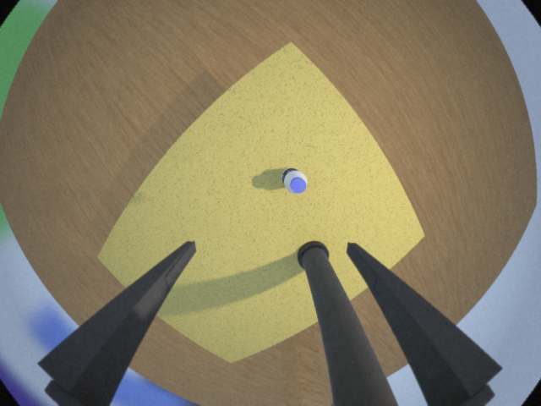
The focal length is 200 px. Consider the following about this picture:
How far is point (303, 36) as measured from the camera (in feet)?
3.629

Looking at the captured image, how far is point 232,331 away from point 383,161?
0.765 m

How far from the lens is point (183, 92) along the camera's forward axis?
1.204 meters

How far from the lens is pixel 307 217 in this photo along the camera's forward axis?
520 millimetres

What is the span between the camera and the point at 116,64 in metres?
1.076

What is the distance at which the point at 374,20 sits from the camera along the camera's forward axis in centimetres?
103.1

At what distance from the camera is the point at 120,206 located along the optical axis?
1415 mm

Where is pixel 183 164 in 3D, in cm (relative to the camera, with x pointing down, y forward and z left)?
(-9.9, 47.5, 22.2)

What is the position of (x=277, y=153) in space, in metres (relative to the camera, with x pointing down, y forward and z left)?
(-0.120, 0.475, -0.017)

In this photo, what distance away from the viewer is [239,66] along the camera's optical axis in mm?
1169

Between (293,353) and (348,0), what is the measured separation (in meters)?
2.809

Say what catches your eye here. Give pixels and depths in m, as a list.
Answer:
- bottle (294, 180): 0.374 m

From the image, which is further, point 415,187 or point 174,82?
point 415,187

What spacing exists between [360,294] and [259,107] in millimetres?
1926

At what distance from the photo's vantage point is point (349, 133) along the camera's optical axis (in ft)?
1.519

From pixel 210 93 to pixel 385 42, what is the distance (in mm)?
1495

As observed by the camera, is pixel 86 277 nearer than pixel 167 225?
No

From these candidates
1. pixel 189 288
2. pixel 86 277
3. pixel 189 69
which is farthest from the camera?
pixel 86 277
